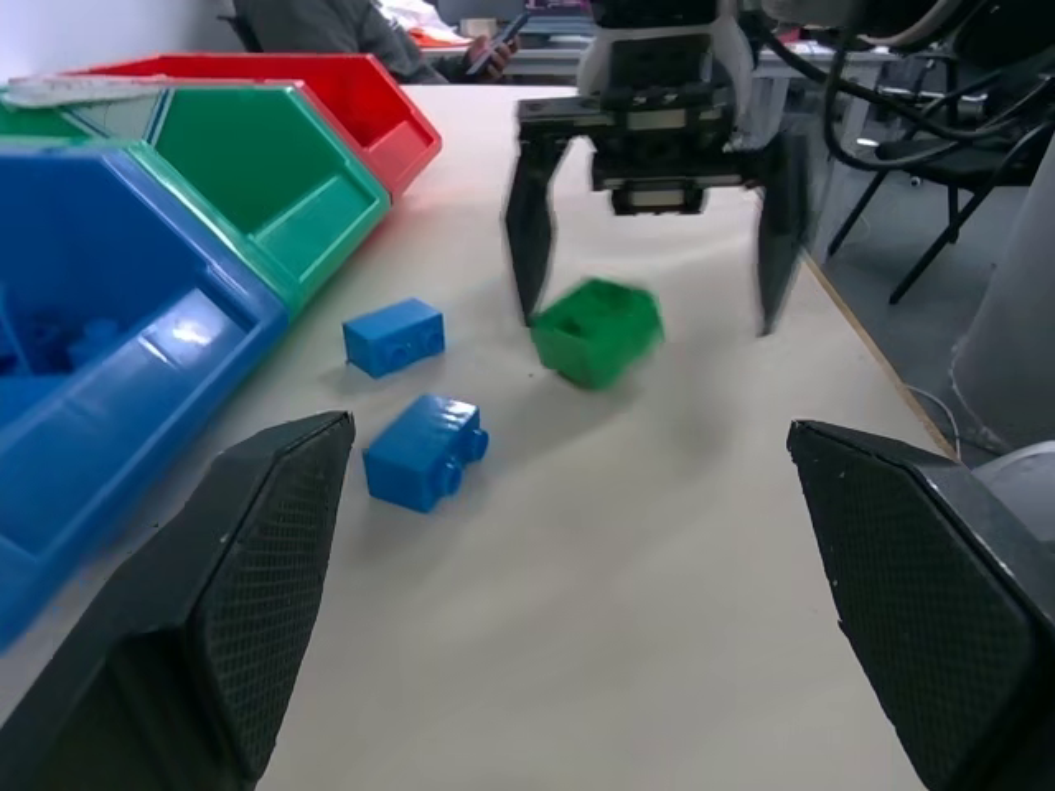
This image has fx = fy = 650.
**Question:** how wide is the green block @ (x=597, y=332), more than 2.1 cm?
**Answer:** Yes.

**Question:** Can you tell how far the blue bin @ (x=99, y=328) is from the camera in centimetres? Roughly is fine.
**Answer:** 20

